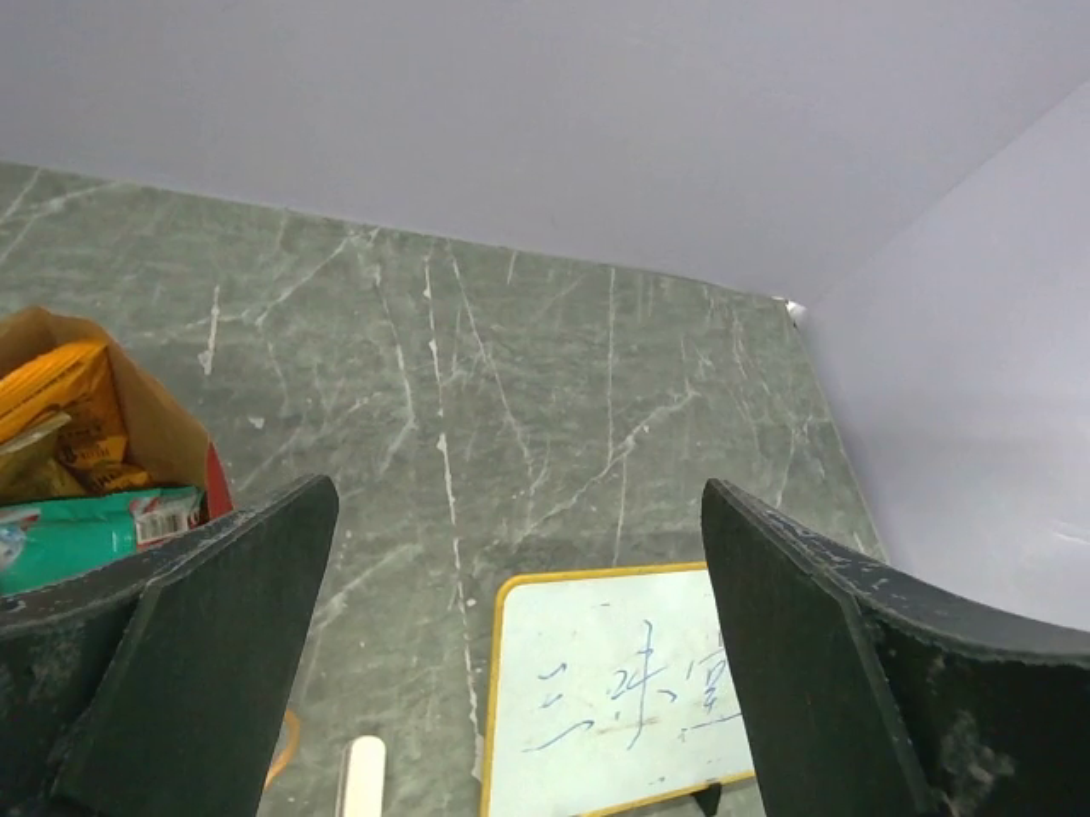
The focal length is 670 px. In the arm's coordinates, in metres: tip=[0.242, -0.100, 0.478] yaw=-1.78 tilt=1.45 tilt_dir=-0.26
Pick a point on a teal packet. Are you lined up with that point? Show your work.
Teal packet: pixel (86, 530)
Going straight down, the gripper lands at: (288, 732)
Error right in the picture ≈ -0.152 m
Error up in the picture ≈ 0.085 m
Picture right, in the arm's axes = (cos(yaw), sin(yaw)) = (cos(-1.78), sin(-1.78)) = (-0.208, -0.978)
Picture up, in the arm's axes = (-sin(yaw), cos(yaw)) = (0.978, -0.208)
Move = error right × picture right + error up × picture up = -0.152 × (-0.208, -0.978) + 0.085 × (0.978, -0.208) = (0.115, 0.131) m
New position = tip + move = (0.242, -0.100) + (0.115, 0.131) = (0.357, 0.031) m
Distance to move = √(0.115² + 0.131²) = 0.174 m
Lined up (within 0.02 m)? 0.174 ≥ 0.02, so no
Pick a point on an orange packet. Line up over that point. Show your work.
Orange packet: pixel (60, 397)
Going straight down, the gripper lands at: (288, 732)
Error right in the picture ≈ -0.167 m
Error up in the picture ≈ 0.123 m
Picture right, in the arm's axes = (cos(yaw), sin(yaw)) = (cos(-1.78), sin(-1.78)) = (-0.208, -0.978)
Picture up, in the arm's axes = (-sin(yaw), cos(yaw)) = (0.978, -0.208)
Move = error right × picture right + error up × picture up = -0.167 × (-0.208, -0.978) + 0.123 × (0.978, -0.208) = (0.155, 0.138) m
New position = tip + move = (0.242, -0.100) + (0.155, 0.138) = (0.397, 0.038) m
Distance to move = √(0.155² + 0.138²) = 0.208 m
Lined up to begin with (within 0.02 m)? 0.208 ≥ 0.02, so no
